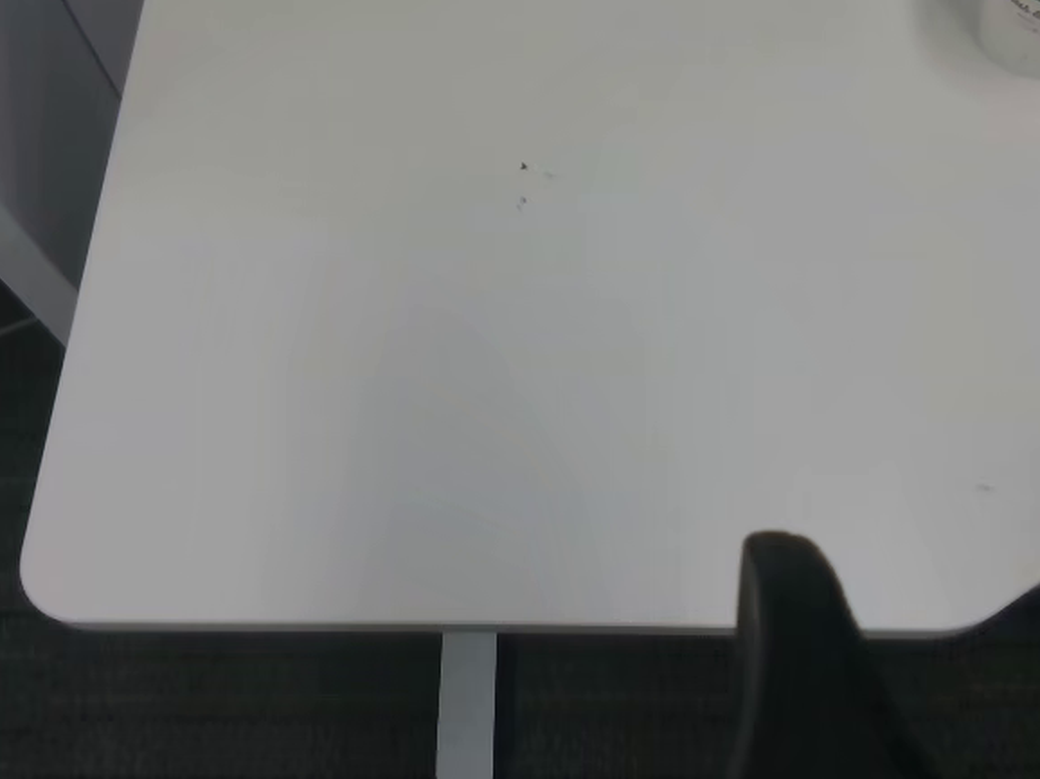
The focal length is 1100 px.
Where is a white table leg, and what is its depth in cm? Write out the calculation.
Location: (465, 734)
Endpoints: (440, 705), (494, 707)
Span in pixels = sqrt((494 - 440)^2 + (707 - 705)^2) = 54 px
Physical span: about 5.9 cm
Depth = focal length * physical span / span in pixels = 1100 * 5.9 / 54 = 120.2 cm
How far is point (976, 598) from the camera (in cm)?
46.1
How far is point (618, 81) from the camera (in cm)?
58.6
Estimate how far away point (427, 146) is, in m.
0.573
